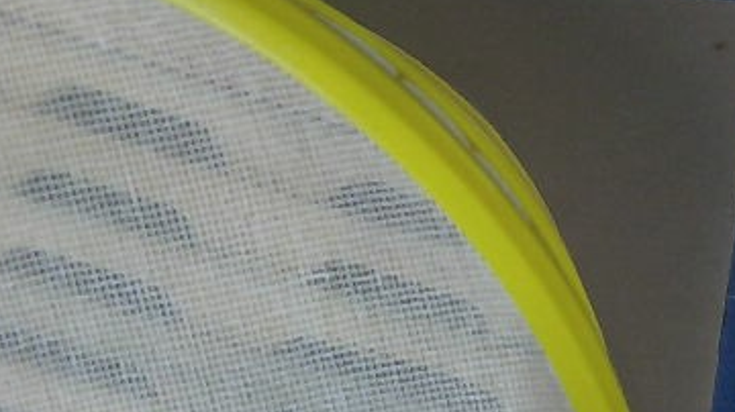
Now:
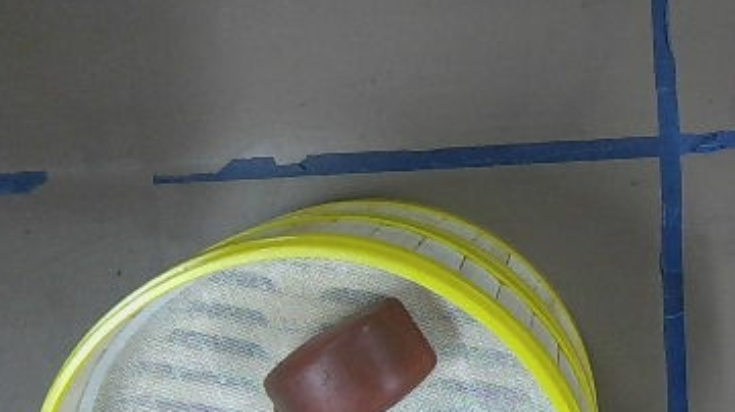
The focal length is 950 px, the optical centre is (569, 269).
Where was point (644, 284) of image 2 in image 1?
[704, 232]
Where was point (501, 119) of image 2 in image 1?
out of view
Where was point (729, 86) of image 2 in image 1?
out of view
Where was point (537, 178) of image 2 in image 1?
[549, 4]
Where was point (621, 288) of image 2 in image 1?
[663, 233]
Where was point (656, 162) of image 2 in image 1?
out of view
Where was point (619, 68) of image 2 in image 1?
out of view
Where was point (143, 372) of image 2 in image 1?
out of view
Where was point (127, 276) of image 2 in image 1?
out of view
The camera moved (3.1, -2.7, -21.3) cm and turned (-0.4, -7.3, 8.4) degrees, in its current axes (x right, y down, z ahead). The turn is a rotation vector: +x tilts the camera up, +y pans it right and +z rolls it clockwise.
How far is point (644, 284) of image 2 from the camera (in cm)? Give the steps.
In image 1: (704, 232)
Lens distortion: small
Corrected for the turn = (704, 232) rotated by (0.4, 7.3, -8.4) degrees = (822, 195)
Disparity in x = 822 - 644 = 178 px
Pixels from centre = 822 - 569 = 253 px
Depth = (focal length · move right - pixels from centre · move ahead) / disparity = (950 · 3.1 - 253 · (-21.3)) / 178 = (2945 - (-5388.9)) / 178 = 8333.9 / 178 = 46.8 cm
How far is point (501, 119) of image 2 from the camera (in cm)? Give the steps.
In image 1: out of view, so can't triangulate
Estimated depth ≈ 45.4 cm
